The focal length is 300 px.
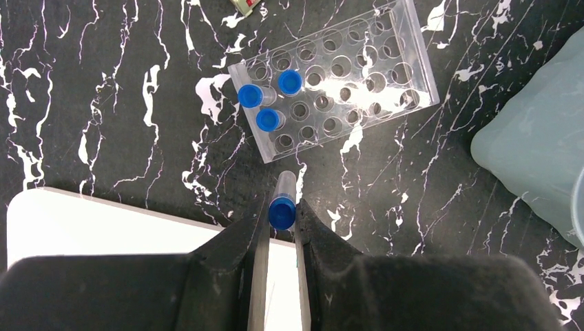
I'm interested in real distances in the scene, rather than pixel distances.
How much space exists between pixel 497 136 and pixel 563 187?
0.258ft

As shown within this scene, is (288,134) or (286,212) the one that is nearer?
(286,212)

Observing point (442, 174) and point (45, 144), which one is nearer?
point (442, 174)

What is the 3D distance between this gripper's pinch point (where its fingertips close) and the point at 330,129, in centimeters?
11.6

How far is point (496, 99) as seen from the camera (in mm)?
235

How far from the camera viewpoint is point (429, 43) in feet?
0.755

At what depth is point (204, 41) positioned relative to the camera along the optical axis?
0.242 metres

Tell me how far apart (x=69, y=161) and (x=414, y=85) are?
12.03 inches

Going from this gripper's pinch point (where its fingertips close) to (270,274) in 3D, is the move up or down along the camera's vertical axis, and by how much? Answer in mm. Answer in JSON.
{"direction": "down", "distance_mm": 80}

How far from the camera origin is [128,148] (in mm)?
265

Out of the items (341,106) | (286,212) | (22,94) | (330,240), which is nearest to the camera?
(330,240)

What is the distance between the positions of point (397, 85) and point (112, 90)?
0.785 ft

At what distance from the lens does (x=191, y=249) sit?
0.901ft

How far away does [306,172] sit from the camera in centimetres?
25.8

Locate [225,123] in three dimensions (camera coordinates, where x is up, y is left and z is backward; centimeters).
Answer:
(3.8, 5.2, -25.4)

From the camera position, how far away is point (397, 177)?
0.254 meters

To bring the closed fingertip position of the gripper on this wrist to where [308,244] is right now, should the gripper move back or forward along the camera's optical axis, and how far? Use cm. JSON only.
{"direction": "back", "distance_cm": 6.1}

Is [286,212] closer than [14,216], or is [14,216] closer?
[286,212]

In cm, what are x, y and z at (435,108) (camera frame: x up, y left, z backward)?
(4.8, -12.1, -24.0)

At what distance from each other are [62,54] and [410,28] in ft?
0.936

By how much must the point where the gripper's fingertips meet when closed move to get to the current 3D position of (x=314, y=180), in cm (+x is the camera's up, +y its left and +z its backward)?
(0.7, -2.6, -11.0)

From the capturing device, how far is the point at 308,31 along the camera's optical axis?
9.24 inches

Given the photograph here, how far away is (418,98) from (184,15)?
195mm

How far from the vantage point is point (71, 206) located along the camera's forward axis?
0.874ft

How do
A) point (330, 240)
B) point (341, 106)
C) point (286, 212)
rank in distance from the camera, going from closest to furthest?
point (330, 240) → point (286, 212) → point (341, 106)

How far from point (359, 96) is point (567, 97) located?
124 mm

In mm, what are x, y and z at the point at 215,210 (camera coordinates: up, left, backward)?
(-38, 65, -272)
